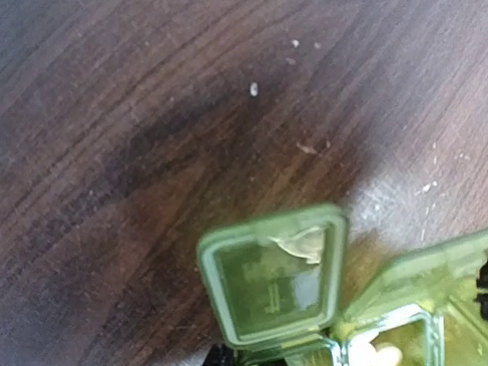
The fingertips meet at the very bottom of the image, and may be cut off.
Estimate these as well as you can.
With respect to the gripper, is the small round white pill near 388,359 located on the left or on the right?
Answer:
Right
